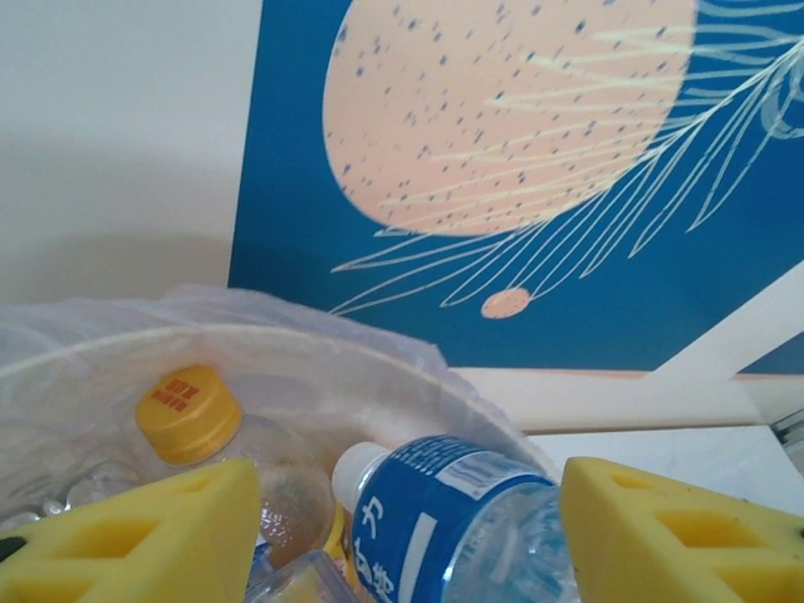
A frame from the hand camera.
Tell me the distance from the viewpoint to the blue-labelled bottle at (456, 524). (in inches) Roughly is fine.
5 inches.
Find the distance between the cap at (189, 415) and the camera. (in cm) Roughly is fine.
16 centimetres.
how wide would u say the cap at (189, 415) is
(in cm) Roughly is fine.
3 centimetres.
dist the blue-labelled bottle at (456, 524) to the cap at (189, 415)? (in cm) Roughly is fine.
9 centimetres.
